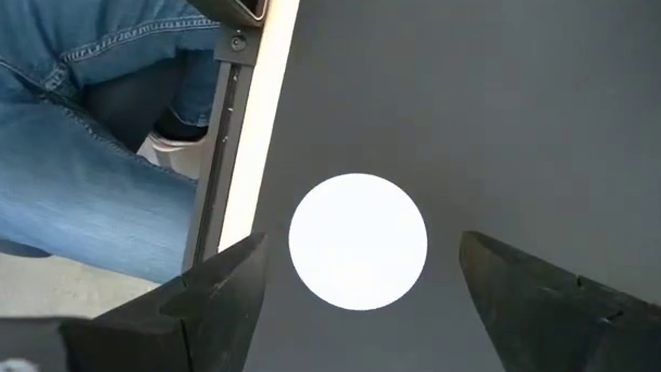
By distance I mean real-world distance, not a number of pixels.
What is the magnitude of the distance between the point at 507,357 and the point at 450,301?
0.098 m

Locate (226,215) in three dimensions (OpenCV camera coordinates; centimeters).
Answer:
(-5.9, 1.7, 20.1)

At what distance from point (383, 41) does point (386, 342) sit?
0.156m

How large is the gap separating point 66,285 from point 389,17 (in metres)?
1.139

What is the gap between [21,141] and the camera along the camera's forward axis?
12.19 inches

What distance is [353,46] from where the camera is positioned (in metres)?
0.183

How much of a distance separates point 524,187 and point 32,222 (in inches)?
15.24

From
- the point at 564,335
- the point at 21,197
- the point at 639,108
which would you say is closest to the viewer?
the point at 564,335

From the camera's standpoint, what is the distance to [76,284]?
3.111 ft

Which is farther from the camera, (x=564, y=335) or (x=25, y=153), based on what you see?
(x=25, y=153)

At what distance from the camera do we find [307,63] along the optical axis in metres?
0.189

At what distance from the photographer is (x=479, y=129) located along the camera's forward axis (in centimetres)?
17.3

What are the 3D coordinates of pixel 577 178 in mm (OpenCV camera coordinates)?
(117, -3, 165)

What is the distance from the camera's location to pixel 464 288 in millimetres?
176

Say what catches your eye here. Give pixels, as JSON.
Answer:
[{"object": "white cap", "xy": [358, 243]}]

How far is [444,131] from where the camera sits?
0.577 ft

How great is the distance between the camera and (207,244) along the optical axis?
204 mm

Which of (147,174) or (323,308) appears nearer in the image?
(323,308)
